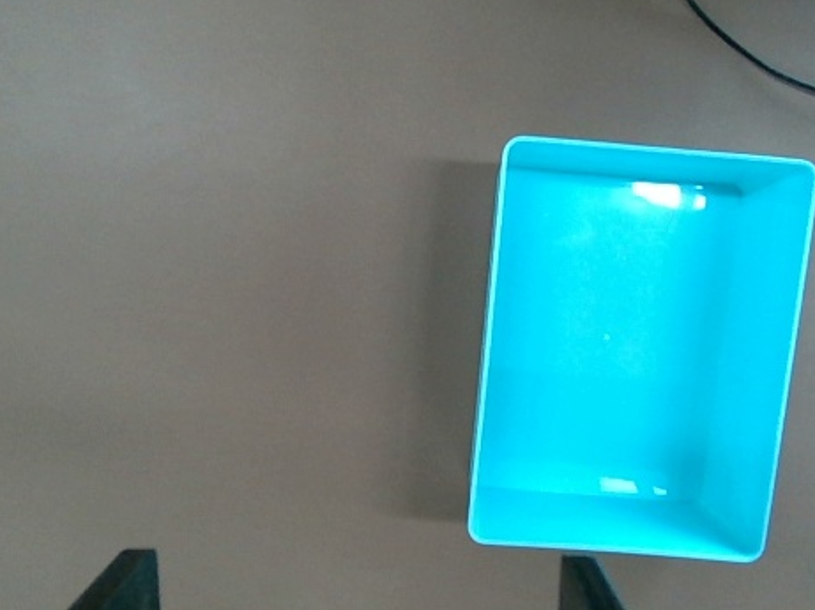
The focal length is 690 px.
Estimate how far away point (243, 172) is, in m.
0.612
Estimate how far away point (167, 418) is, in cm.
63.9
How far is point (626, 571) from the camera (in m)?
0.656
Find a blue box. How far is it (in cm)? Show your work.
Position in the image: (647, 273)
Endpoints: (485, 337), (790, 365)
Apparent size = √((790 − 485)² + (365 − 337)²) = 306 px
Actual size ≈ 24.9 cm
Depth = focal length × actual size ÷ apparent size = 690 × 24.9 ÷ 306 = 56.1 cm
